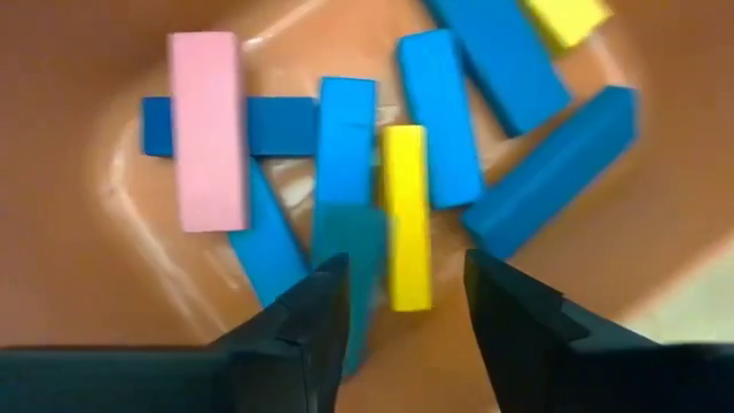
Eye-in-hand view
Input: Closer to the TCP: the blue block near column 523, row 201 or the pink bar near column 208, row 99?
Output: blue block
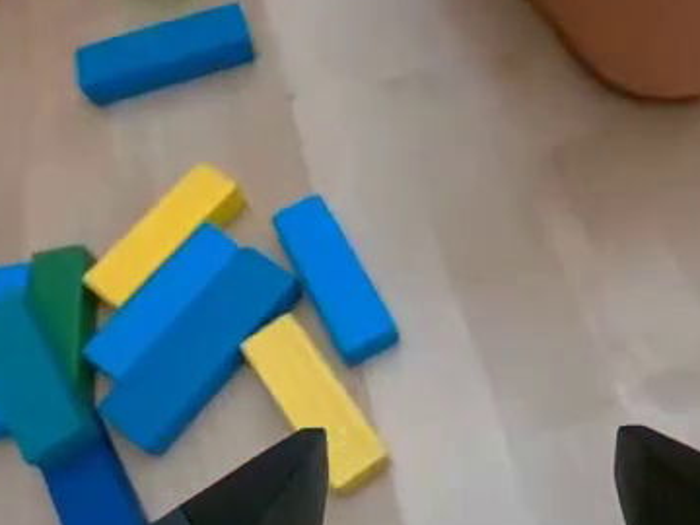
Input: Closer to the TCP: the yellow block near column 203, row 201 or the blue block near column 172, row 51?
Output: yellow block
